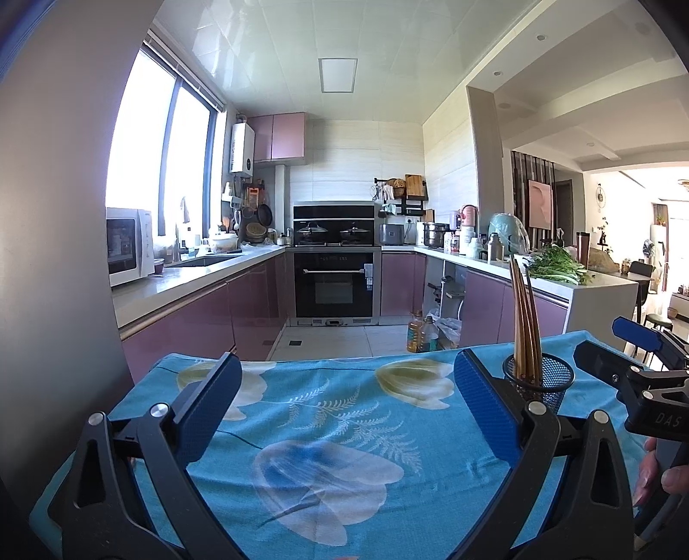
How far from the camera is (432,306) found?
7.001ft

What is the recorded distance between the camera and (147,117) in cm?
105.8

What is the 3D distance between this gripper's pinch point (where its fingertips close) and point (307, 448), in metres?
0.197

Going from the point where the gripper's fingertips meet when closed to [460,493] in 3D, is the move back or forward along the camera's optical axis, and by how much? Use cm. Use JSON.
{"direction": "forward", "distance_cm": 4.1}

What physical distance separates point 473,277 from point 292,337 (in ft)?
5.283

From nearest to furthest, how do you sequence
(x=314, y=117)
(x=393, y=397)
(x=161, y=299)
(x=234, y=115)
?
(x=393, y=397) → (x=161, y=299) → (x=234, y=115) → (x=314, y=117)

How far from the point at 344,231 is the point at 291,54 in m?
1.753

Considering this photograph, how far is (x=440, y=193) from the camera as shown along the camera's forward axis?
99.32 inches

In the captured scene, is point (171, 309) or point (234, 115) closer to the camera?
point (171, 309)

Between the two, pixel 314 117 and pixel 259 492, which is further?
pixel 314 117

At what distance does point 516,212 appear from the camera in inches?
121.07

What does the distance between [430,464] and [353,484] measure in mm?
83

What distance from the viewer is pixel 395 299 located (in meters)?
2.583

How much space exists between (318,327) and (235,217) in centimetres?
133.8

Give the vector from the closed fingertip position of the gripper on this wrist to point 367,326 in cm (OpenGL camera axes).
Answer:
(20.3, -43.8, -247.3)

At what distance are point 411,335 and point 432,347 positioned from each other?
21.6 centimetres

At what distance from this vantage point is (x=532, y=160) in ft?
9.643

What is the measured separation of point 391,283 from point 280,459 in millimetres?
2381

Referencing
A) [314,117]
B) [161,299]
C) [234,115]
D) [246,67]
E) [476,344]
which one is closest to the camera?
[161,299]

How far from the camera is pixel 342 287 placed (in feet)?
8.341

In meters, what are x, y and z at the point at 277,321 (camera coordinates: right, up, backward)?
(-0.600, -0.365, -2.206)

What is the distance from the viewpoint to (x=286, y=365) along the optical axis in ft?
1.337

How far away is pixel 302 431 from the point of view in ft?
0.899

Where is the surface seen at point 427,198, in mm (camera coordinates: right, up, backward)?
(928, 926, -2892)

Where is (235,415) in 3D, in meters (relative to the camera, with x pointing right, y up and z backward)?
(-0.146, -0.178, -0.290)

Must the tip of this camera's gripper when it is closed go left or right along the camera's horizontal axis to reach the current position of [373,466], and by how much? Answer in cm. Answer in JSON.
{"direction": "right", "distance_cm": 2.7}
